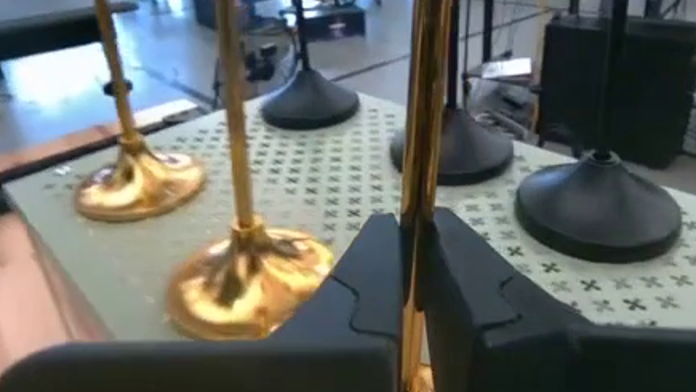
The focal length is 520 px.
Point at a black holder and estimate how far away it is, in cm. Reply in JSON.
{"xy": [312, 103], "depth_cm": 34.7}
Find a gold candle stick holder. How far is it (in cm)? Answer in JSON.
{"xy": [240, 285], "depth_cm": 18.6}
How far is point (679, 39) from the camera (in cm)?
193.6
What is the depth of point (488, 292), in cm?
7.0
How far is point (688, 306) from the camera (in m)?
0.182
